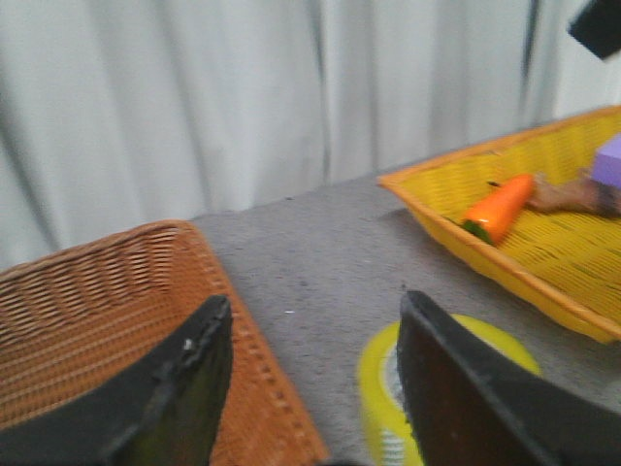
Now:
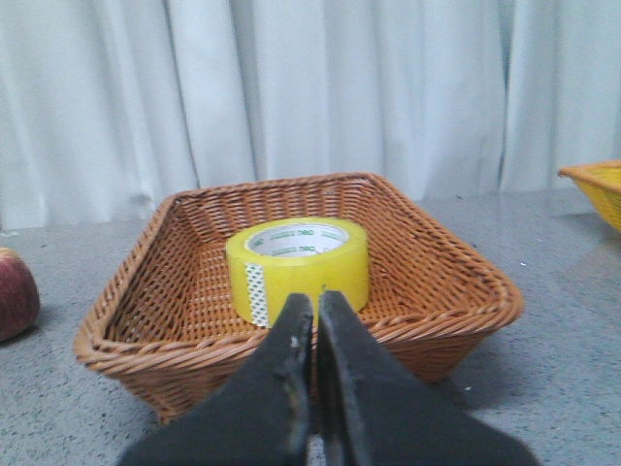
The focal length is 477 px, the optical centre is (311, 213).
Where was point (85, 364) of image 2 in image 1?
out of view
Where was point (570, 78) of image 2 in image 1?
[381, 56]
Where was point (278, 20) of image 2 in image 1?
[19, 31]
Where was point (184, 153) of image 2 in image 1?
out of view
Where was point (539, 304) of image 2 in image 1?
hidden
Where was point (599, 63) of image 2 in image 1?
[407, 39]
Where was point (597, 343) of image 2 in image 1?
hidden
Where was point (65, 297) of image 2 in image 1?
out of view
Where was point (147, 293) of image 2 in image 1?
out of view
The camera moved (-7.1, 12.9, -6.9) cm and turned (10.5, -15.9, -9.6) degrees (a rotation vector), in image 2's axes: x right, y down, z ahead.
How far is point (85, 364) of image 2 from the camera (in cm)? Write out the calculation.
In image 1: out of view, so can't triangulate
Estimated depth ≈ 22.8 cm
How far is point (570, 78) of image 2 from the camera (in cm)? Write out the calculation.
In image 1: (381, 56)
Lens distortion: small
With the camera's turn undone = (381, 56) rotated by (-10.5, 15.9, 9.6) degrees = (539, 165)
Parallax in y = 165 − 78 = 87 px
Pixels from centre = 165 − 213 = -48 px
Depth = (focal length × move down − pixels from centre × move ahead) / parallax = (477 × 12.9 − (-48) × (-6.9)) / 87 = (6153.3 − 331.2) / 87 = 5822.1 / 87 = 66.9 cm
